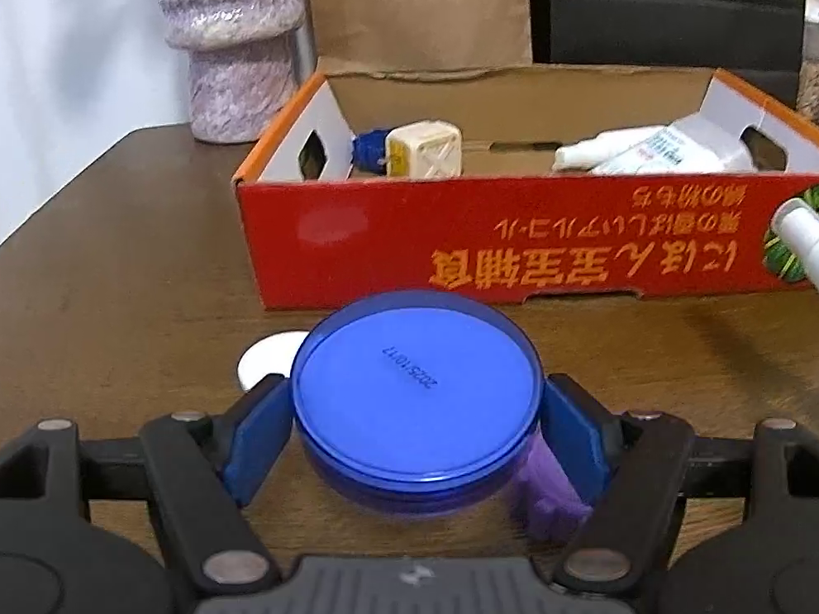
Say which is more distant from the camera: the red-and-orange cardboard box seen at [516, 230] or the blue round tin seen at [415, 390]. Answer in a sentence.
Measured from the camera, the farther of the red-and-orange cardboard box seen at [516, 230] and the blue round tin seen at [415, 390] is the red-and-orange cardboard box.

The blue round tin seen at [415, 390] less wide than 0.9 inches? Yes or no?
no

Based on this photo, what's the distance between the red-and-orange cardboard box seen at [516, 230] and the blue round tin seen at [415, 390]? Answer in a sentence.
The red-and-orange cardboard box seen at [516, 230] and the blue round tin seen at [415, 390] sit about 0.14 meters from each other.

